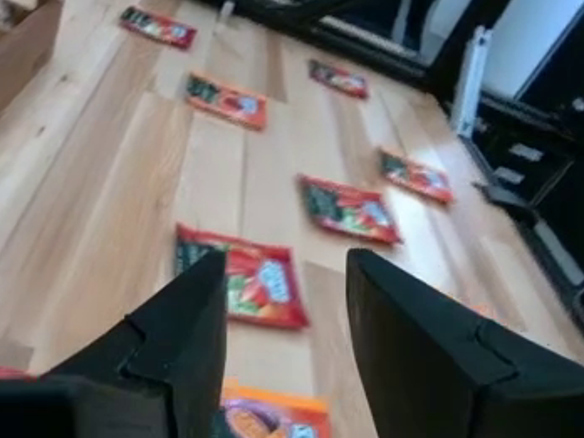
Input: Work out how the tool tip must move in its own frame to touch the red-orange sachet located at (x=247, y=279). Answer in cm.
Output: left 0.7, down 10.1, forward 17.4
